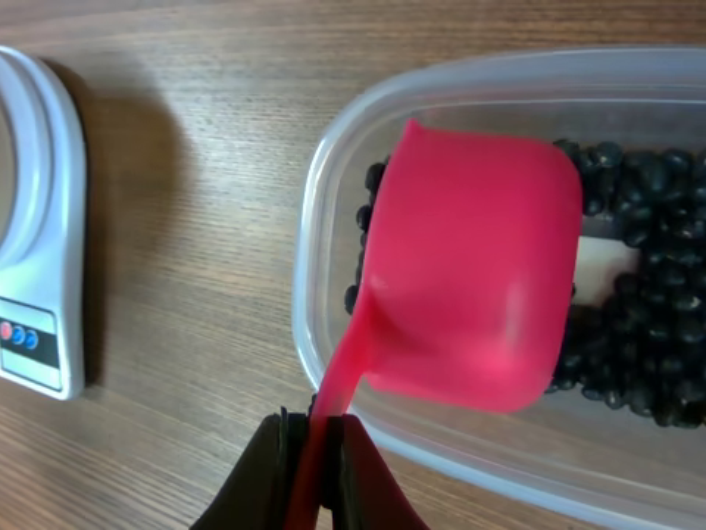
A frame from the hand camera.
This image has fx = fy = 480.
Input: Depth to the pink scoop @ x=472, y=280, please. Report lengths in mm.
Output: 126 mm.
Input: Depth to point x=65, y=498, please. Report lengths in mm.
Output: 324 mm.
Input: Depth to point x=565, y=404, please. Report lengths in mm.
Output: 201 mm.
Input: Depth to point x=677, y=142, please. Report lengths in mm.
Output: 161 mm.
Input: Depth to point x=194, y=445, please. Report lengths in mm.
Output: 275 mm.
